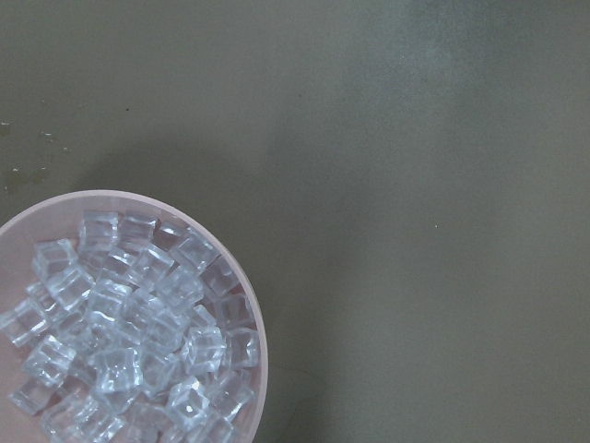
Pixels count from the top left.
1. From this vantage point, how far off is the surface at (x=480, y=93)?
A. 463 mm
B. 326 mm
B. 326 mm
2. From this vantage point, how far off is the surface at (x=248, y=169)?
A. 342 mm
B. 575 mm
A. 342 mm
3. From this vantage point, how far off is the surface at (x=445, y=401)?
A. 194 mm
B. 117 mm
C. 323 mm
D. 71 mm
C. 323 mm
